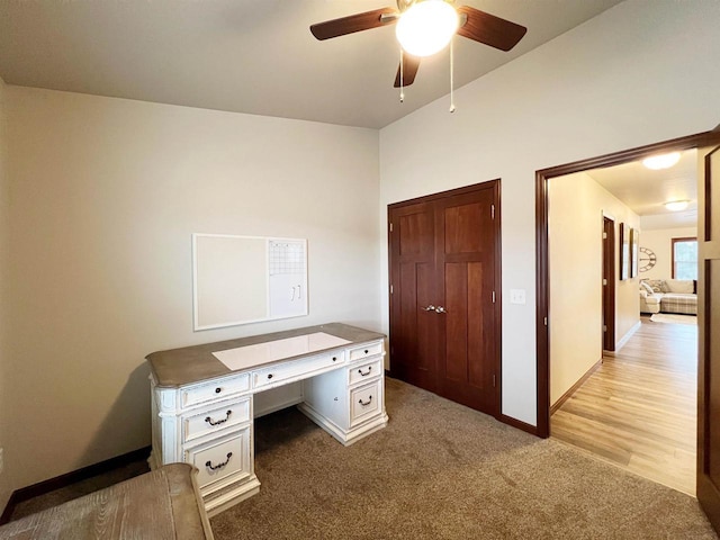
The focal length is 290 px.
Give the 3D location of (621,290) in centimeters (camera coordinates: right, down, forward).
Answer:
(430, 34, 481)

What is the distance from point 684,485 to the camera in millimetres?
1777

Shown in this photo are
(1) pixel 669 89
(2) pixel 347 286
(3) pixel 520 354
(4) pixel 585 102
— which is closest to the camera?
(1) pixel 669 89

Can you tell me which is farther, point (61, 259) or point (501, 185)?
point (501, 185)

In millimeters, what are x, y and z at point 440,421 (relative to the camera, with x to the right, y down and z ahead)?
(686, 1291, 2500)

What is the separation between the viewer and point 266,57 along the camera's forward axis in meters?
1.98

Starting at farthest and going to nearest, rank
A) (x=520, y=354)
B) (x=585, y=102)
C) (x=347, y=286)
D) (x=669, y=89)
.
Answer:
(x=347, y=286) > (x=520, y=354) > (x=585, y=102) > (x=669, y=89)

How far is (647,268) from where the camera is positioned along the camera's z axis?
9.04 meters

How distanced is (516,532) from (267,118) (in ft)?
11.2

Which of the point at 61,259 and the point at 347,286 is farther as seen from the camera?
the point at 347,286

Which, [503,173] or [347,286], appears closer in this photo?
[503,173]

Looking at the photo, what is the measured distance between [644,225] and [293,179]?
9.92 meters

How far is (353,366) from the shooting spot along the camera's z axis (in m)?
2.29

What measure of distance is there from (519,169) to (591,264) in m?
2.13

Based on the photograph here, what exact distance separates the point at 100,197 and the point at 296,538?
244 centimetres

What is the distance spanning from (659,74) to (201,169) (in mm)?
3107

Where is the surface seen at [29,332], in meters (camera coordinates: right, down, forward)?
(-2.08, 0.39, 1.85)

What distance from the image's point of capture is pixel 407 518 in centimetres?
157

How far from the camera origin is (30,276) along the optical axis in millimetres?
1852

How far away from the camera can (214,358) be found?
1.98 meters

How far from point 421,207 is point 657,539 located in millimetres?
2682

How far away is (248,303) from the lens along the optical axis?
8.48ft

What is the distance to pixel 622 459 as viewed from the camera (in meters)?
2.04
